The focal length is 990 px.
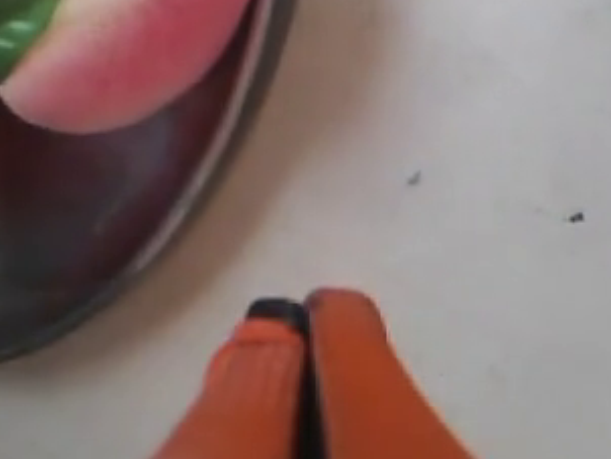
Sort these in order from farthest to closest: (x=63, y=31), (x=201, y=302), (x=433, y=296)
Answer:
(x=201, y=302)
(x=433, y=296)
(x=63, y=31)

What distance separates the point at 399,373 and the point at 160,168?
16.3cm

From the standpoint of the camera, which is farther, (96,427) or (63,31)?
(96,427)

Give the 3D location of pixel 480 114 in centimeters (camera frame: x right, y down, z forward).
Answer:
(3.9, -2.6, 22.1)

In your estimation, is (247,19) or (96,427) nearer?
(247,19)

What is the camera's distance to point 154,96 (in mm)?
215

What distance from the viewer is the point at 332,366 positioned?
0.10m

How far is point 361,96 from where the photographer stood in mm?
238

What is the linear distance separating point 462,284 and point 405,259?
0.048ft

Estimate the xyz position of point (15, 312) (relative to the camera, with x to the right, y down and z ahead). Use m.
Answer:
(-0.079, 0.022, 0.279)

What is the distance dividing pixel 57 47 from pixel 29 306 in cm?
10.0

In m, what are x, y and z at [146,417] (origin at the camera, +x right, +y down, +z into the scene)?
(-0.042, 0.050, 0.277)

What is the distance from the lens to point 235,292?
25.9 cm

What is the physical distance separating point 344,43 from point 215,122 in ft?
0.12

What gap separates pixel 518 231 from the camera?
0.715 ft

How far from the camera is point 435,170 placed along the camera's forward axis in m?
0.23

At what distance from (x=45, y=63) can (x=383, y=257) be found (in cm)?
8.9

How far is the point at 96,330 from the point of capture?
28.5 centimetres

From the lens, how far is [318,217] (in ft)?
0.80

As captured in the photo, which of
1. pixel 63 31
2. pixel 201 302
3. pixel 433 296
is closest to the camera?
pixel 63 31

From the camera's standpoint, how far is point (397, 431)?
3.49 inches

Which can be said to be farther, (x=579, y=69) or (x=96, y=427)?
(x=96, y=427)

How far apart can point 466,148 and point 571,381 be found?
0.177 feet
